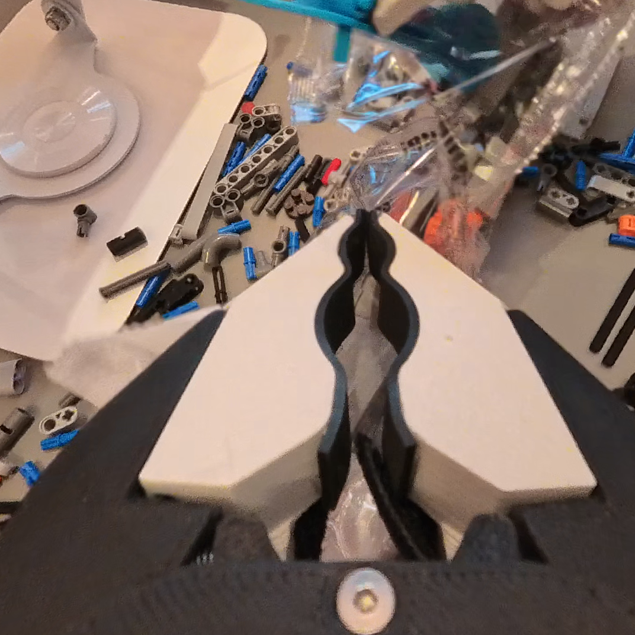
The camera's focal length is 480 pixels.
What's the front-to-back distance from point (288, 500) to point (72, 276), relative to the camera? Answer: 166mm
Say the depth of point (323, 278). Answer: 104mm
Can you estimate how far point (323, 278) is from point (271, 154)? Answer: 162mm
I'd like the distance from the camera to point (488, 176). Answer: 128mm
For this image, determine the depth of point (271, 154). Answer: 245mm
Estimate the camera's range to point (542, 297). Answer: 206mm
